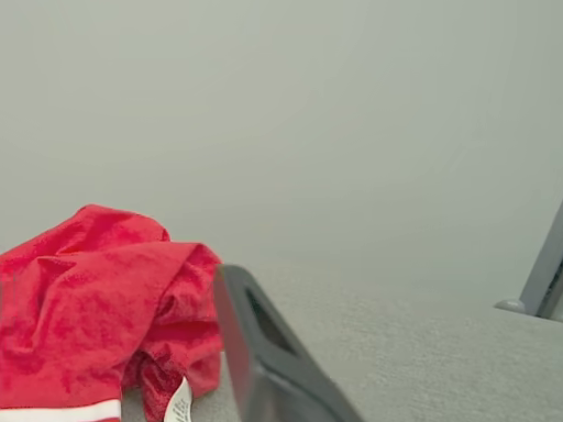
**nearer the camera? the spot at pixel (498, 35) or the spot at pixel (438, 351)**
spot at pixel (438, 351)

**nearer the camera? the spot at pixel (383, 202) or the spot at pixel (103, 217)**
spot at pixel (103, 217)

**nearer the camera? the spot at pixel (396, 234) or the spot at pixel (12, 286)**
spot at pixel (12, 286)

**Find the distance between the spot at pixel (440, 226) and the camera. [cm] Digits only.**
84.7

